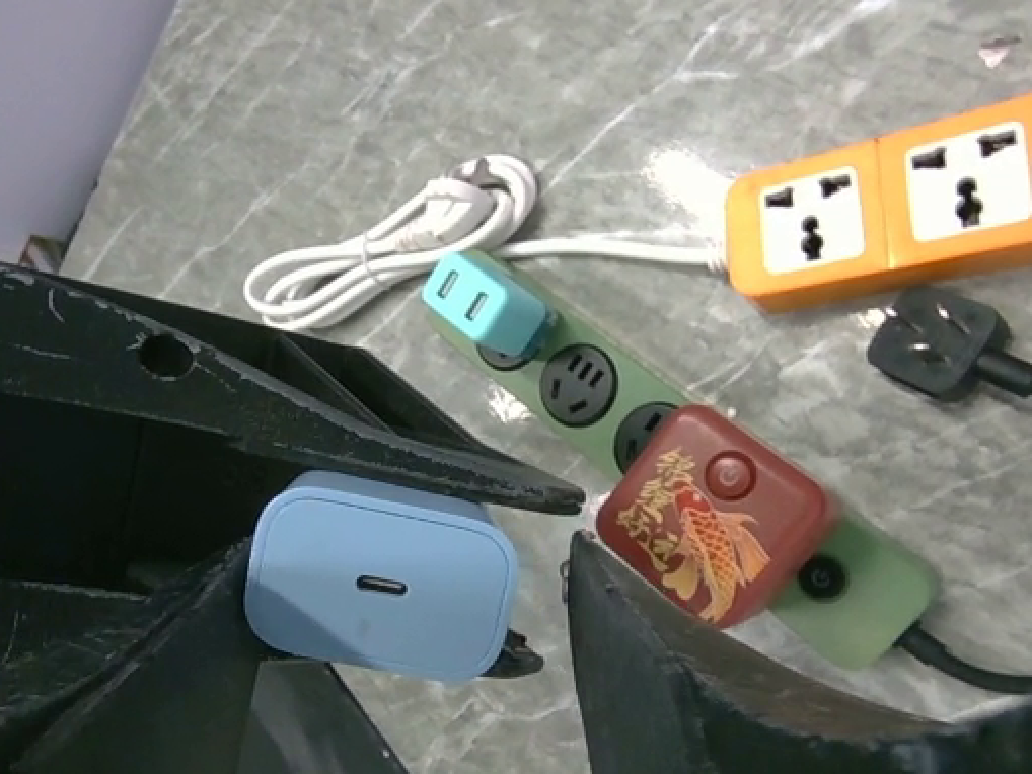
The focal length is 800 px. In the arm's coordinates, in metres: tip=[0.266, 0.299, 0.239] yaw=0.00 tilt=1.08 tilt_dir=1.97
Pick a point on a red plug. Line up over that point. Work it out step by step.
Red plug: pixel (714, 517)
Where the gripper would land: (414, 556)
Gap right in the image ≈ 0.013 m
Gap up in the image ≈ 0.008 m
Image right, in the arm's axes = (cos(yaw), sin(yaw)) = (cos(0.00), sin(0.00)) = (1.000, 0.000)
Image up, in the arm's axes = (-sin(yaw), cos(yaw)) = (0.000, 1.000)
Move = gap right · image right + gap up · image up = 0.013 · (1.000, 0.000) + 0.008 · (0.000, 1.000) = (0.013, 0.008) m
New position = tip + move = (0.266, 0.299) + (0.013, 0.008) = (0.279, 0.307) m
Length of the move = √(0.013² + 0.008²) = 0.015 m
Already lined up (within 0.02 m)? 0.015 < 0.02, so yes
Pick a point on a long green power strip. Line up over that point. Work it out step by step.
Long green power strip: pixel (889, 592)
Where the gripper would land: (414, 556)
Gap right in the image ≈ 0.051 m
Gap up in the image ≈ -0.018 m
Image right, in the arm's axes = (cos(yaw), sin(yaw)) = (cos(0.00), sin(0.00)) = (1.000, 0.000)
Image up, in the arm's axes = (-sin(yaw), cos(yaw)) = (0.000, 1.000)
Move = gap right · image right + gap up · image up = 0.051 · (1.000, 0.000) + (-0.018) · (0.000, 1.000) = (0.051, -0.018) m
New position = tip + move = (0.266, 0.299) + (0.051, -0.018) = (0.317, 0.281) m
Length of the move = √(0.051² + (-0.018)²) = 0.054 m
Already lined up (within 0.02 m)? 0.054 ≥ 0.02, so no
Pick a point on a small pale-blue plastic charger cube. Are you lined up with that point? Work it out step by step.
Small pale-blue plastic charger cube: pixel (372, 574)
Where the gripper would land: (414, 556)
Gap right in the image ≈ 0.007 m, ignoring height (the point only appears left of the landing spot because of the viewpoint)
Gap up in the image ≈ -0.002 m
Image right, in the arm's axes = (cos(yaw), sin(yaw)) = (cos(0.00), sin(0.00)) = (1.000, 0.000)
Image up, in the arm's axes = (-sin(yaw), cos(yaw)) = (0.000, 1.000)
Move = gap right · image right + gap up · image up = 0.007 · (1.000, 0.000) + (-0.002) · (0.000, 1.000) = (0.007, -0.002) m
New position = tip + move = (0.266, 0.299) + (0.007, -0.002) = (0.273, 0.297) m
Length of the move = √(0.007² + (-0.002)²) = 0.007 m
Lined up (within 0.02 m)? 0.007 < 0.02, so yes
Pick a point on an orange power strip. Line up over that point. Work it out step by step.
Orange power strip: pixel (966, 193)
Where the gripper would land: (414, 556)
Gap right in the image ≈ 0.080 m
Gap up in the image ≈ 0.119 m
Image right, in the arm's axes = (cos(yaw), sin(yaw)) = (cos(0.00), sin(0.00)) = (1.000, 0.000)
Image up, in the arm's axes = (-sin(yaw), cos(yaw)) = (0.000, 1.000)
Move = gap right · image right + gap up · image up = 0.080 · (1.000, 0.000) + 0.119 · (0.000, 1.000) = (0.080, 0.119) m
New position = tip + move = (0.266, 0.299) + (0.080, 0.119) = (0.346, 0.418) m
Length of the move = √(0.080² + 0.119²) = 0.143 m
Already lined up (within 0.02 m)? 0.143 ≥ 0.02, so no
